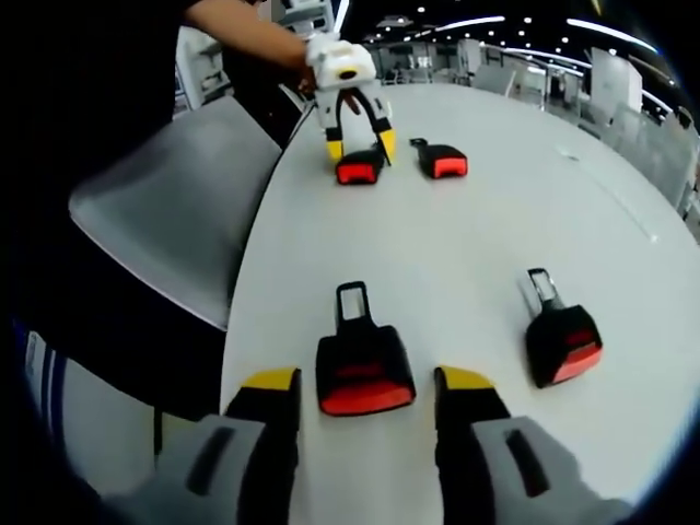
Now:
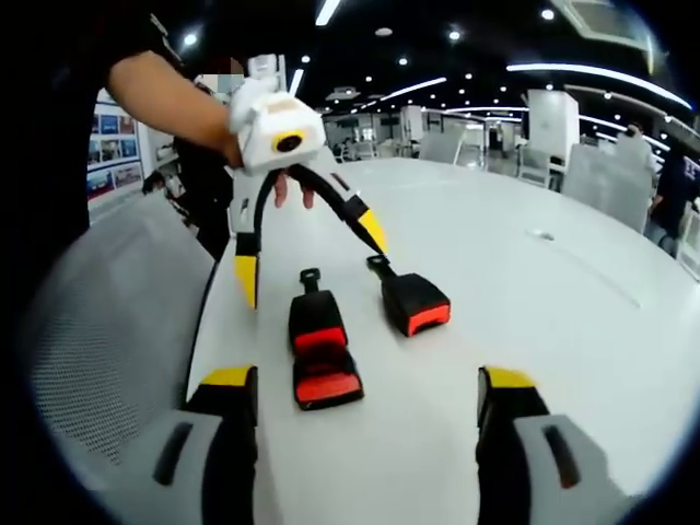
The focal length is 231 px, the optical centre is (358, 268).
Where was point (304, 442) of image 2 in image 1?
[347, 231]
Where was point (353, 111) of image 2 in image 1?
[407, 38]
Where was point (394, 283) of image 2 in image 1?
[428, 149]
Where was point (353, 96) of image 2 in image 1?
[406, 25]
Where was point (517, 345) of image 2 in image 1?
[523, 203]
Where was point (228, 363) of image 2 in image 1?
[293, 197]
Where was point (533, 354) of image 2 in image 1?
[535, 213]
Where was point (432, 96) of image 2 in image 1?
[490, 33]
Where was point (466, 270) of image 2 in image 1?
[491, 156]
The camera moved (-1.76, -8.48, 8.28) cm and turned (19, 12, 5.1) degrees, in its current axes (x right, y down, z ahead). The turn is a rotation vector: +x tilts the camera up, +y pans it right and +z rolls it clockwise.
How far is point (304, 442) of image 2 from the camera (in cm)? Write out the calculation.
In image 1: (347, 231)
Lens distortion: too large to triangulate
Estimated depth ≈ 12.7 cm
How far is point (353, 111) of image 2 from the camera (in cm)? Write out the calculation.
In image 1: (407, 38)
Lens distortion: too large to triangulate
Estimated depth ≈ 520.8 cm
